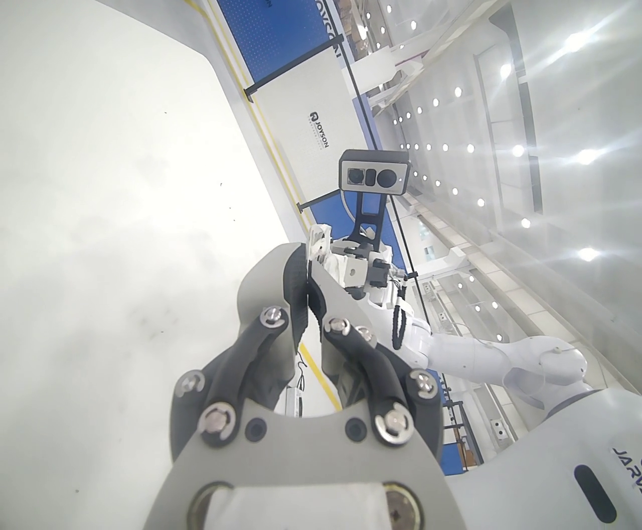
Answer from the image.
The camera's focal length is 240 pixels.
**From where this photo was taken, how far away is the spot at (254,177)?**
I'd say 599 millimetres.

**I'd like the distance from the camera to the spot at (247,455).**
Somewhere near 63 millimetres.

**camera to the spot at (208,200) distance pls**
It's roughly 390 millimetres from the lens.

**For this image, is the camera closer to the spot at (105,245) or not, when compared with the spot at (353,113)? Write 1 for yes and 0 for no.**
1

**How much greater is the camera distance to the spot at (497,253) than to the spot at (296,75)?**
My estimate is 2891 millimetres.

